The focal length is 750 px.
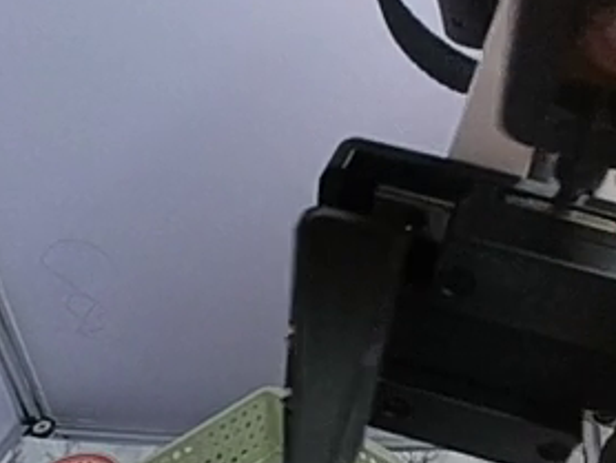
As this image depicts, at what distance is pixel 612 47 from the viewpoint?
0.100m

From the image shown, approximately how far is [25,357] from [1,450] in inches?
5.31

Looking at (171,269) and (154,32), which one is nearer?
(154,32)

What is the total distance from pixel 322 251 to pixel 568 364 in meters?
0.059

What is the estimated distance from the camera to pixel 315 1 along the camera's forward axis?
0.680 m

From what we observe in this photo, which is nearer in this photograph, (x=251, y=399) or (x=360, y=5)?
(x=360, y=5)

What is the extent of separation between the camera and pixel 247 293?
2.765ft

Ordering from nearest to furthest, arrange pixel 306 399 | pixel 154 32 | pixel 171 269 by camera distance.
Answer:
pixel 306 399 → pixel 154 32 → pixel 171 269

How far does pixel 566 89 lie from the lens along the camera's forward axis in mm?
113

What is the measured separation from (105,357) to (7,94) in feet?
1.180

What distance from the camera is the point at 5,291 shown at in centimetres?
92.6

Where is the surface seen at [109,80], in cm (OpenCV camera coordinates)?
(-20.9, -15.9, 76.1)

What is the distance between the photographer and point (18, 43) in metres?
0.762

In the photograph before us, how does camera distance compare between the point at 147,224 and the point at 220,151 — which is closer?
the point at 220,151

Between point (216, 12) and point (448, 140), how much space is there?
0.259 m

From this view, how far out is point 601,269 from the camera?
0.137 metres

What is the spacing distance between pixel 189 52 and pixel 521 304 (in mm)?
636

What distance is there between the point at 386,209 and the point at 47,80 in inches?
27.79

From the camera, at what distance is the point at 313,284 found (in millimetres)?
140

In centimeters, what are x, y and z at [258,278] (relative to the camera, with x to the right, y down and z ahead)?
(-5.6, 5.2, 83.2)

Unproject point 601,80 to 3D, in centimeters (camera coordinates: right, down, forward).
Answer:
(4.5, -2.3, 10.8)

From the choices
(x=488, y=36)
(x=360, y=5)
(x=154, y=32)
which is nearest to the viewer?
(x=488, y=36)

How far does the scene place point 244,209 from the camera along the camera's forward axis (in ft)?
2.611
